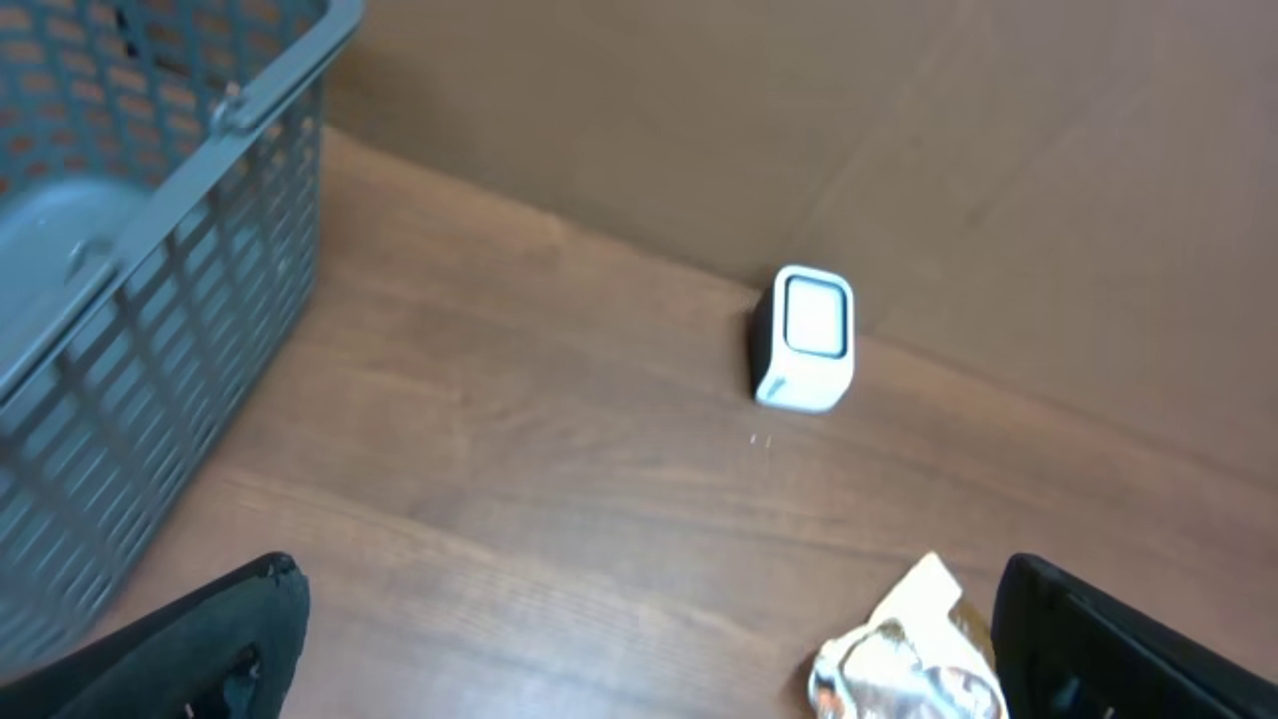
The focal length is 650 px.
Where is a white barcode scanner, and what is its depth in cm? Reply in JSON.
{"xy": [801, 322], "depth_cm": 64.8}
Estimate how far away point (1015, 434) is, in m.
0.761
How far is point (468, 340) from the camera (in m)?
0.607
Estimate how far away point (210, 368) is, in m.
0.397
